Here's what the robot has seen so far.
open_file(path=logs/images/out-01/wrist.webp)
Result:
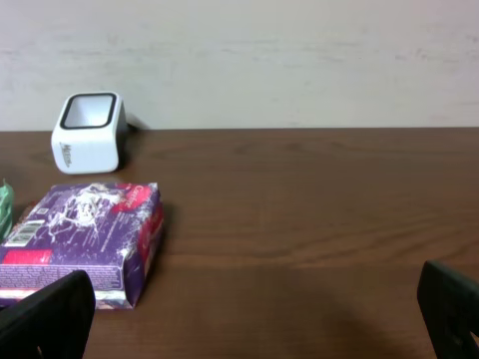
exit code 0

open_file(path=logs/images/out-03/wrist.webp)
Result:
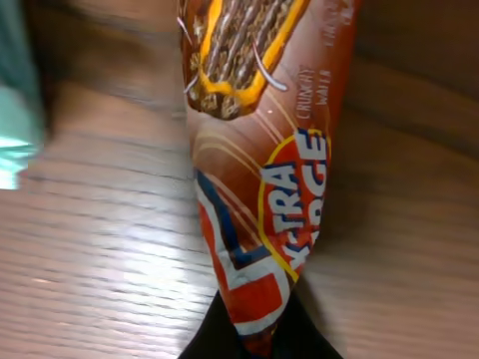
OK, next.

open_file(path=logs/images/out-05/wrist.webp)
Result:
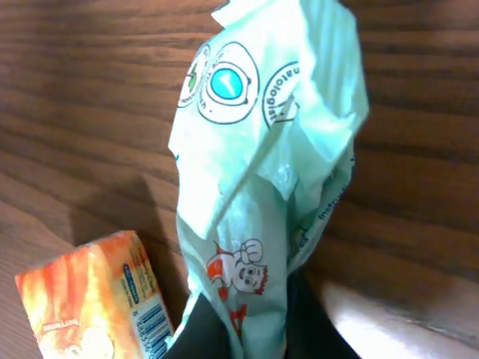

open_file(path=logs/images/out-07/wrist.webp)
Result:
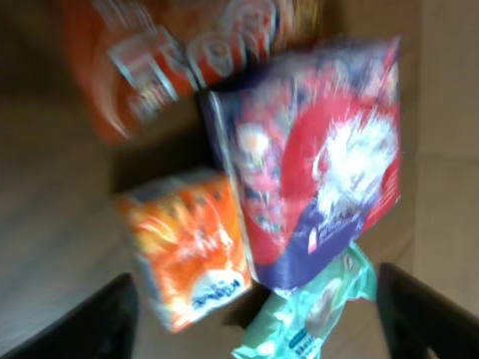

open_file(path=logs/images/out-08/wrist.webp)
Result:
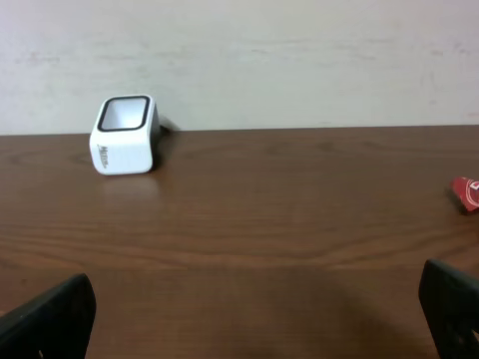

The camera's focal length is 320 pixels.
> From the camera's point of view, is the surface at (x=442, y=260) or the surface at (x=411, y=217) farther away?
the surface at (x=411, y=217)
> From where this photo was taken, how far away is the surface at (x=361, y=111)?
about 58.3 centimeters
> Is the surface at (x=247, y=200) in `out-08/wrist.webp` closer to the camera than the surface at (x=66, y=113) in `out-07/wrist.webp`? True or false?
false
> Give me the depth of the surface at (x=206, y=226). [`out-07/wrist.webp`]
about 15.7 centimeters
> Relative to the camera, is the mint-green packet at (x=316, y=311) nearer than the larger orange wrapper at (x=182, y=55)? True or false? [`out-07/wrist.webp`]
false
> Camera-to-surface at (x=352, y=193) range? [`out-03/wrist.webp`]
about 9.7 centimeters
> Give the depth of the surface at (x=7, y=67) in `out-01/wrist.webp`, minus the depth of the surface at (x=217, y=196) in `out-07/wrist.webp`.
40.7 centimeters
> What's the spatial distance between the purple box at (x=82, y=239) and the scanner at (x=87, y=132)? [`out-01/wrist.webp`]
about 23.0 centimeters
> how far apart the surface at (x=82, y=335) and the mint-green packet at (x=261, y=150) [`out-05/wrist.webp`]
about 9.0 centimeters
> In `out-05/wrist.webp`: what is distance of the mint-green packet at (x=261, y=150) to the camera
about 6.9 centimeters
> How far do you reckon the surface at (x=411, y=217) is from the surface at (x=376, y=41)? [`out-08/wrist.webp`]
about 31.1 centimeters
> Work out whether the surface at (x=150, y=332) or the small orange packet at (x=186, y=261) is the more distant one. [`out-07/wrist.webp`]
the surface at (x=150, y=332)
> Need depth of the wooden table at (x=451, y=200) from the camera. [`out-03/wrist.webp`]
about 9.6 centimeters
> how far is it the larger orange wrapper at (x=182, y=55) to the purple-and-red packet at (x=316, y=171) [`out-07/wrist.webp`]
about 8.1 centimeters
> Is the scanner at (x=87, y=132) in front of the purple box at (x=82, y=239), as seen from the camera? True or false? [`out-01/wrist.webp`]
false
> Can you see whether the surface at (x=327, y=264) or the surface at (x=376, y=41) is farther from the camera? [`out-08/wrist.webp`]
the surface at (x=376, y=41)
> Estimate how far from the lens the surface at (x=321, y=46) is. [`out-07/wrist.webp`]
about 17.3 centimeters
